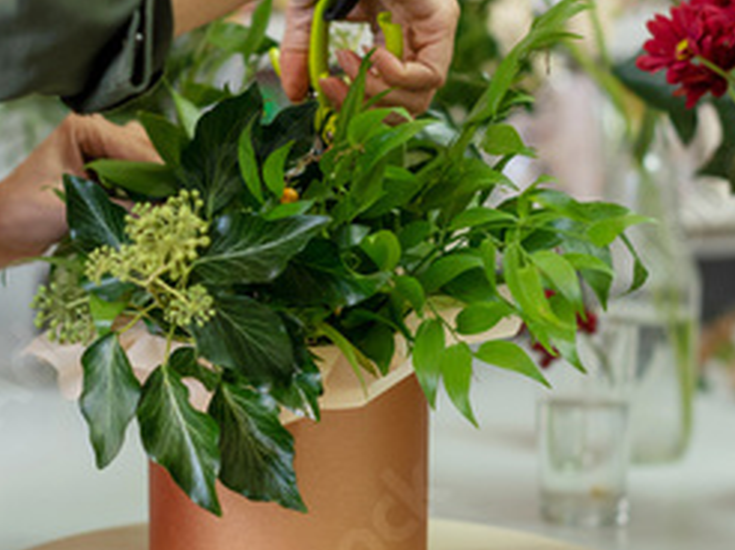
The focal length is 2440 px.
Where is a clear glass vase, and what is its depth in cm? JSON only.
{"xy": [661, 291], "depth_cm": 189.1}
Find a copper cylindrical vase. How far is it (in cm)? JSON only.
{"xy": [315, 542], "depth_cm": 129.7}
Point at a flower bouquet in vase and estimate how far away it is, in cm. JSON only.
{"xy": [309, 324], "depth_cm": 125.5}
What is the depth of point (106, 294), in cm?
125.0
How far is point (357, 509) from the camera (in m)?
1.30
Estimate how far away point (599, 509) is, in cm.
167.0
